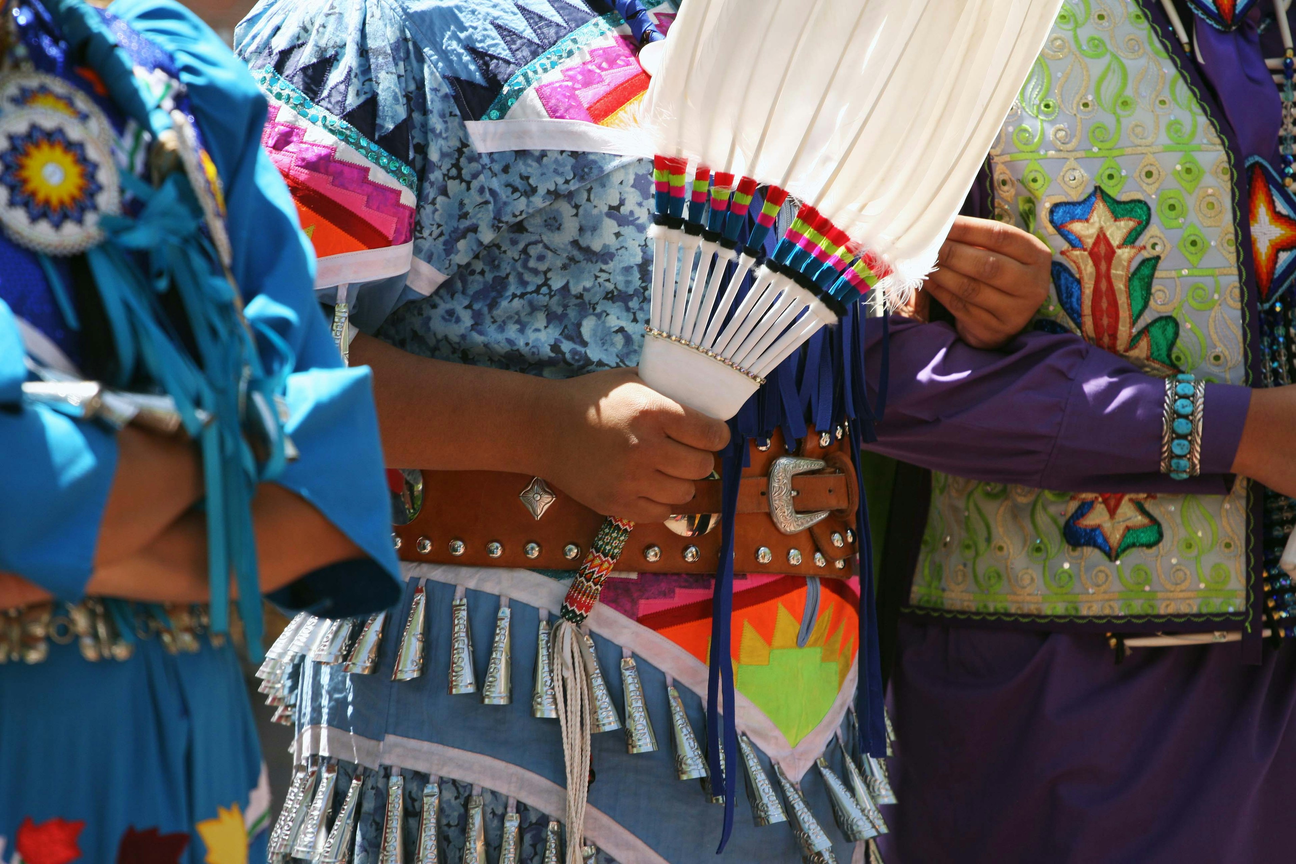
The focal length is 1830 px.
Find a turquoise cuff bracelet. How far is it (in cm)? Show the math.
Position in the image: (1182, 426)
Edge pixels: (1180, 480), (1185, 375)
Size in the image = √((1185 - 1180)² + (480 - 375)²) = 105 px
True size ≈ 7.6 cm
Depth = focal length × true size / size in the image = 1830 × 7.6 / 105 = 132.5 cm
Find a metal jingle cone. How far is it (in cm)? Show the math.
Position in the image: (543, 674)
Edge pixels: (542, 609), (544, 717)
Size in the image = √((544 - 542)² + (717 - 609)²) = 108 px
True size ≈ 6.5 cm
Depth = focal length × true size / size in the image = 1830 × 6.5 / 108 = 110.1 cm
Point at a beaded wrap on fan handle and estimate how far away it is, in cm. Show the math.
Position in the image: (595, 569)
Edge pixels: (569, 621), (621, 518)
Size in the image = √((621 - 569)² + (621 - 518)²) = 115 px
True size ≈ 7.0 cm
Depth = focal length × true size / size in the image = 1830 × 7.0 / 115 = 111.4 cm
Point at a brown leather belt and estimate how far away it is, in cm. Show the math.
Position in the image: (688, 540)
Edge pixels: (393, 529), (852, 513)
Size in the image = √((852 - 393)² + (529 - 513)²) = 459 px
True size ≈ 28.7 cm
Depth = focal length × true size / size in the image = 1830 × 28.7 / 459 = 114.4 cm
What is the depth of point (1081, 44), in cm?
139.0
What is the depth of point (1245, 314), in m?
1.36
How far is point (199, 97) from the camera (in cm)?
87.0
